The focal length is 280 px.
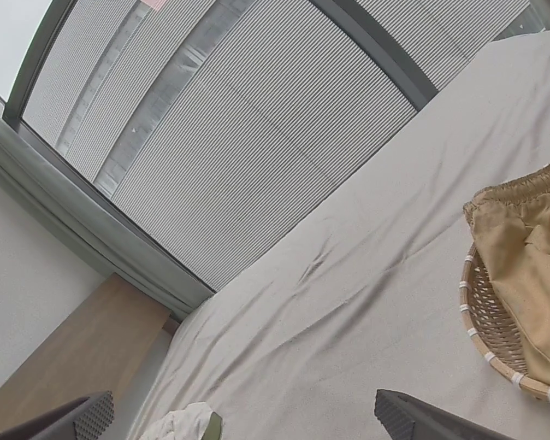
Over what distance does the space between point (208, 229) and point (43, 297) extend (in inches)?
34.59

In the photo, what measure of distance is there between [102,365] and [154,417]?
1.297 feet

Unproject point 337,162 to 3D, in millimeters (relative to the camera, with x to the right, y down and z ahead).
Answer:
(274, -252, 1229)

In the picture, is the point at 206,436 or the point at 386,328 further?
the point at 206,436

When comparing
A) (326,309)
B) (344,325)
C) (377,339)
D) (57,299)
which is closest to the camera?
(377,339)

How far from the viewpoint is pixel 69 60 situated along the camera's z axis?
114.5 centimetres

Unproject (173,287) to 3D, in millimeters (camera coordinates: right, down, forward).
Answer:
(-518, 342, 1363)

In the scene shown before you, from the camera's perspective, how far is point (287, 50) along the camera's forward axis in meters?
1.116

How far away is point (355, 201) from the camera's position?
2.833ft

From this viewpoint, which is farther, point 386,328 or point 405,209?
point 405,209

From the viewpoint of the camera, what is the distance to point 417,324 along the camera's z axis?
0.359m

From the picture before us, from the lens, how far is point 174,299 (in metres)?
1.389

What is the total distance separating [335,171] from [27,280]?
1.519 meters

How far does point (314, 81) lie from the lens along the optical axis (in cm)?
114.9

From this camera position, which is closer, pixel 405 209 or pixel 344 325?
pixel 344 325

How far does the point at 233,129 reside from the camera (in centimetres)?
123.8

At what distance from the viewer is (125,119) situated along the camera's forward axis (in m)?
1.256

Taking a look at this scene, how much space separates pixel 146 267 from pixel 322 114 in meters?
1.093

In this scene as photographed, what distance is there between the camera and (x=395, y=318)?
399 millimetres

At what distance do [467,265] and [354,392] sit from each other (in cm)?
22.4

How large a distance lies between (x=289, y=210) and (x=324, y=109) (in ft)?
1.535

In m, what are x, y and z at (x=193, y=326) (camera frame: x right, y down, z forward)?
(-0.370, 0.480, 1.197)

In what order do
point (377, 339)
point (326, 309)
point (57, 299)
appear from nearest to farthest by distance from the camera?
1. point (377, 339)
2. point (326, 309)
3. point (57, 299)
